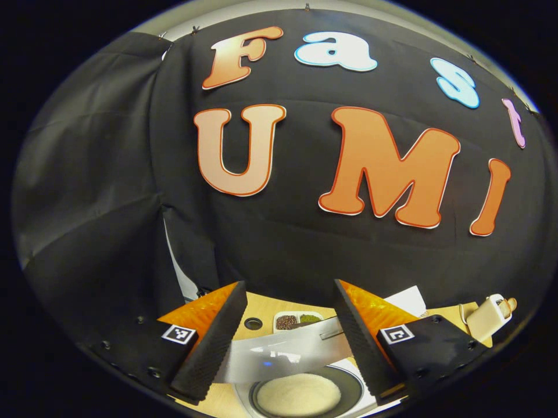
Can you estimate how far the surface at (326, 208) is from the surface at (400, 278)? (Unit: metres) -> 0.369
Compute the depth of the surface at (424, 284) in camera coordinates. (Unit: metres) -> 0.440
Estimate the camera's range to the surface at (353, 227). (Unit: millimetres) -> 459
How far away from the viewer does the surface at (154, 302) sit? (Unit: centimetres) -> 63.7
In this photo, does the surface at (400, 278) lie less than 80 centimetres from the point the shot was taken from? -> yes
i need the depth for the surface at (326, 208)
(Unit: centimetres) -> 46.3
